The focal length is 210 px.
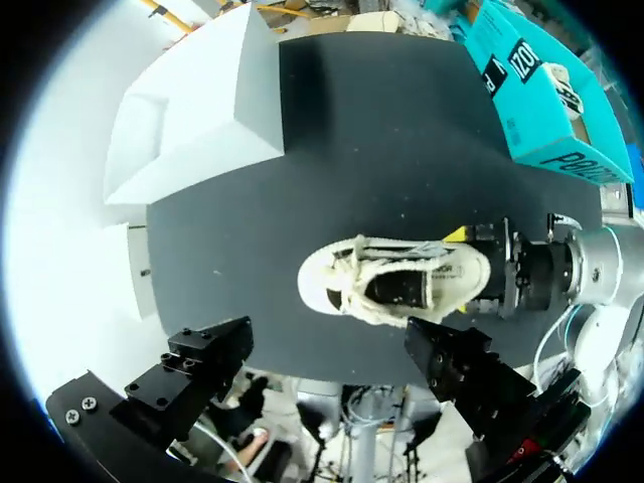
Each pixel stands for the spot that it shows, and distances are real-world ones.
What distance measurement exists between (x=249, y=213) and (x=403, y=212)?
23.8 cm

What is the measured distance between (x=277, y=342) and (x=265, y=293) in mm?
96

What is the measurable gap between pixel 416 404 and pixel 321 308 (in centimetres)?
93.6

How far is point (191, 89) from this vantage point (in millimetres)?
318

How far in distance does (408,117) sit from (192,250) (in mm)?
450

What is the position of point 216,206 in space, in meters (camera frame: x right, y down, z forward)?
(-0.197, -0.071, 0.338)

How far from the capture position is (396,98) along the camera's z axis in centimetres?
26.4

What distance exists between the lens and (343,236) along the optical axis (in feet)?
0.997

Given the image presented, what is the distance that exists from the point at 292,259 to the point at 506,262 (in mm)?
307

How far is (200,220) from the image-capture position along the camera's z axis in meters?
0.348

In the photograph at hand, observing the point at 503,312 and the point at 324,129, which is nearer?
the point at 503,312

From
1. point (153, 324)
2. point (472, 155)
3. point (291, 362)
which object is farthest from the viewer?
point (153, 324)

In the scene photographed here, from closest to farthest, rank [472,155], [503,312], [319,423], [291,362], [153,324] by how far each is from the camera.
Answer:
[503,312] → [472,155] → [291,362] → [319,423] → [153,324]

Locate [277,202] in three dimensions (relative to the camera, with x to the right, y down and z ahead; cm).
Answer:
(-7.8, -6.8, 31.7)

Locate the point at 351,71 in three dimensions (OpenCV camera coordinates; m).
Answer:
(0.041, -0.297, 0.269)

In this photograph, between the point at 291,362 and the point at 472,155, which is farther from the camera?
the point at 291,362

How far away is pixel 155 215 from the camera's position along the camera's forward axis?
37.5 cm

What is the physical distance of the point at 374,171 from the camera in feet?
0.939

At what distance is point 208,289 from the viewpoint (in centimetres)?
36.2

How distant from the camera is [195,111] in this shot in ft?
1.054

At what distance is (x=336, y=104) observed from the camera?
0.282 m

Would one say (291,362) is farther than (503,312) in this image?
Yes

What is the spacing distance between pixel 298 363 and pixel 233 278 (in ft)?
0.634
